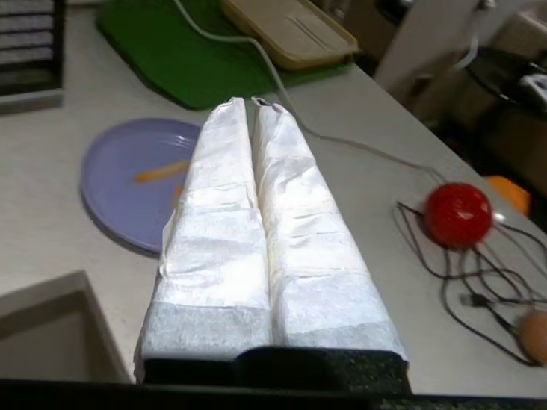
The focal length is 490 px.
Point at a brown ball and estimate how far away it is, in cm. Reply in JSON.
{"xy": [542, 337], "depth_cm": 47.6}
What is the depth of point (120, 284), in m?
0.459
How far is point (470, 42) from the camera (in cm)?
145.8
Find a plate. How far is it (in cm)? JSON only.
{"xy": [128, 172], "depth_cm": 55.7}
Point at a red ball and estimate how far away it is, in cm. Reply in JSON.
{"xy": [458, 215], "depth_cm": 53.3}
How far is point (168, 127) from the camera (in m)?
0.608
